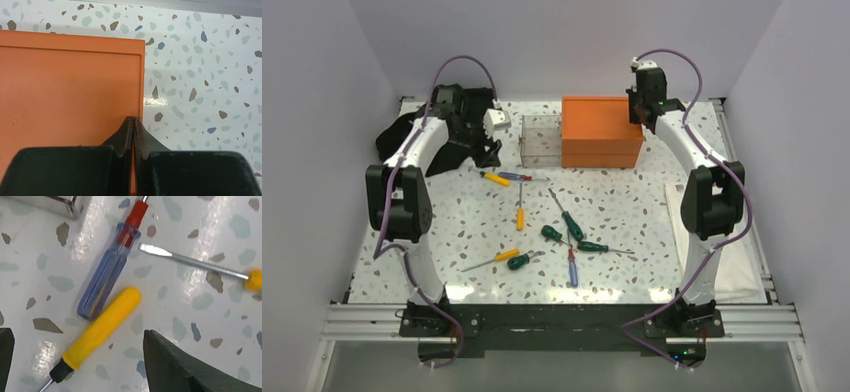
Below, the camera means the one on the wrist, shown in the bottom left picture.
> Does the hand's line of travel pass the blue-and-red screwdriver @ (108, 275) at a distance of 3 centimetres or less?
no
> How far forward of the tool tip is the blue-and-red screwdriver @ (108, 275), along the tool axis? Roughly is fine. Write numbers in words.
eight centimetres
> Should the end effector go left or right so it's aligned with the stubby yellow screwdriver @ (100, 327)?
right
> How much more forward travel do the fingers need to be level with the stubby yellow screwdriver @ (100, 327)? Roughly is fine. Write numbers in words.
five centimetres
